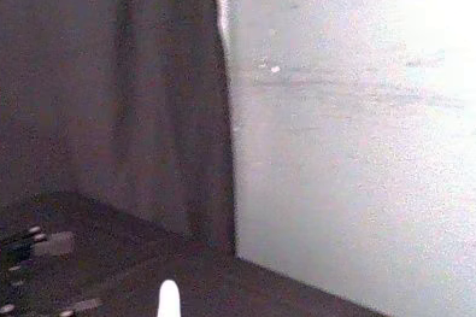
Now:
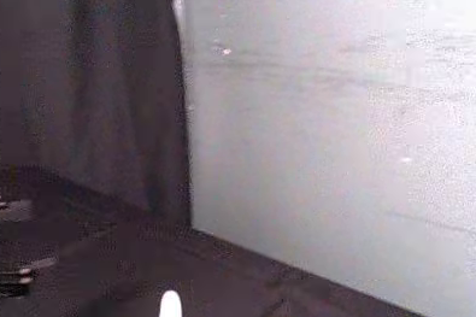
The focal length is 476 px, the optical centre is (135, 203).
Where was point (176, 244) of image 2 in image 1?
[227, 278]
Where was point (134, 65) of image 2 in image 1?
[176, 85]
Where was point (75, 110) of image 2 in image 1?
[114, 131]
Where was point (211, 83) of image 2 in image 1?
[258, 103]
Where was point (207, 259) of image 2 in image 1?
[264, 296]
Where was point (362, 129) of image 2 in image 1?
[429, 151]
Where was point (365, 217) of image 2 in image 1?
[433, 248]
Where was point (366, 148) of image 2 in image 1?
[435, 172]
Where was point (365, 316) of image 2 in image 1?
out of view
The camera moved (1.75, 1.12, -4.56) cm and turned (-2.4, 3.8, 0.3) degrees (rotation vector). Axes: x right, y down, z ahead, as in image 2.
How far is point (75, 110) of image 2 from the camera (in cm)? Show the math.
Match in image 1: (114, 131)
Lens distortion: small
Without the rotation = (114, 131) rotated by (2.4, -3.8, -0.3) degrees = (82, 110)
Shift in x = 82 - 75 = 7 px, too small to triangulate
Depth by eye ~ 90.7 cm
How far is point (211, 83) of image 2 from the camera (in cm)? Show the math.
Match in image 1: (258, 103)
Lens distortion: small
Without the rotation = (258, 103) rotated by (2.4, -3.8, -0.3) degrees = (225, 83)
Shift in x = 225 - 211 = 14 px
Pixels from centre = 225 - 135 = 90 px
Depth = (focal length * move right - pixels from centre * move ahead) / shift = (476 * 1.75 - 90 * (-4.56)) / 14 = (833 - (-410.4)) / 14 = 1243.4 / 14 = 88.8 cm
